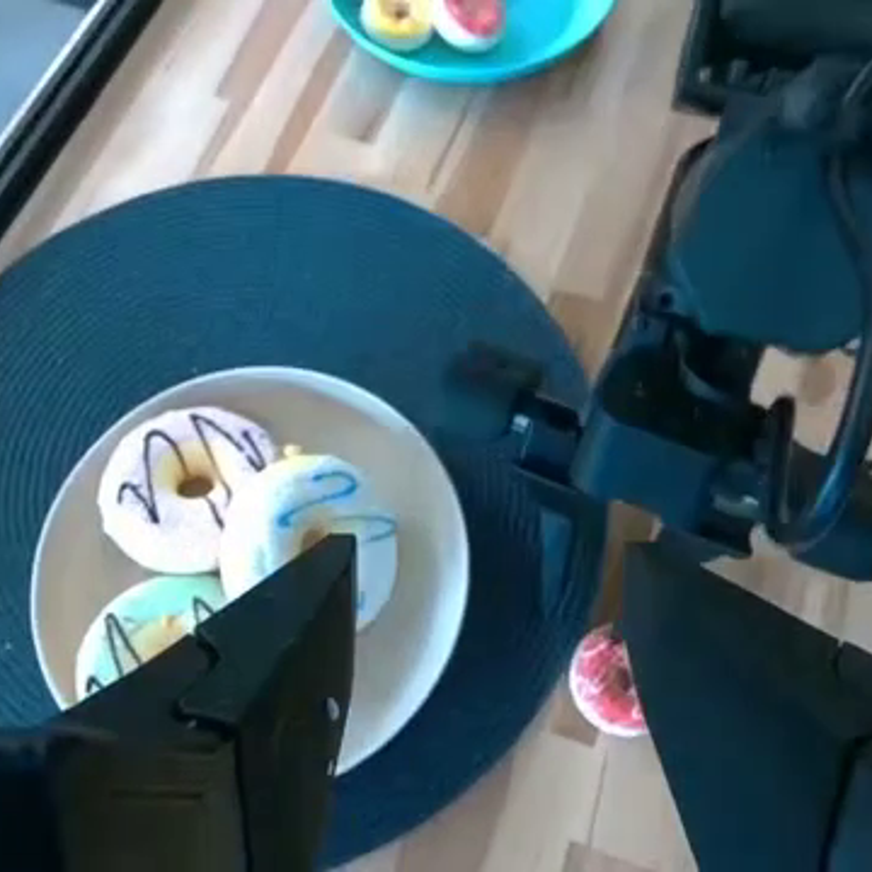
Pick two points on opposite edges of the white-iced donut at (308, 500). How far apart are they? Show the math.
True size ≈ 8.0 cm
Opposite edges: (229, 515), (397, 554)
Size in pixels = √((397 − 229)² + (554 − 515)²) = 172 px
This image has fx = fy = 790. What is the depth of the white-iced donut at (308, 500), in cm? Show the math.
Distance from the camera = focal length × true size / size in pixels = 790 × 8.0 / 172 = 36.7 cm
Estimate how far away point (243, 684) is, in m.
0.07
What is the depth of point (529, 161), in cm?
49.3
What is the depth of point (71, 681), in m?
0.34
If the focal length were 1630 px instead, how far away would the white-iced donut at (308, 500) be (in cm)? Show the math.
Distance from the camera = focal length × true size / size in pixels = 1630 × 8.0 / 172 = 75.8 cm
